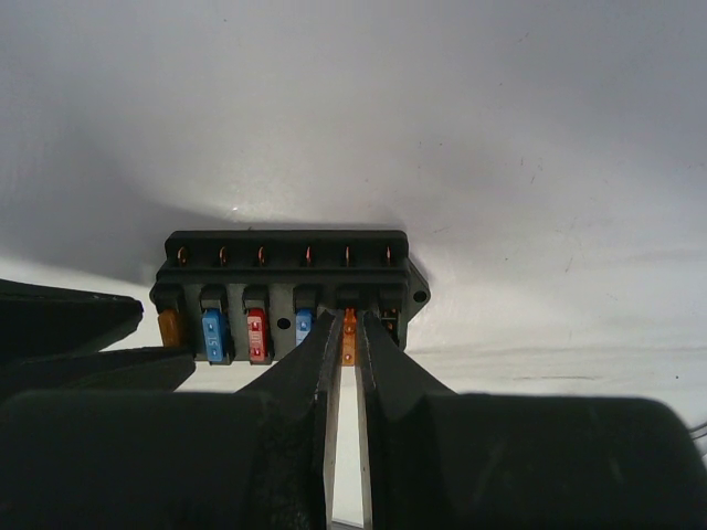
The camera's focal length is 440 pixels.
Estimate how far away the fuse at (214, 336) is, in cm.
16.1
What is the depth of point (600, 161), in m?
0.16
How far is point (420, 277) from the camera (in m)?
0.18
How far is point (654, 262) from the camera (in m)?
0.18
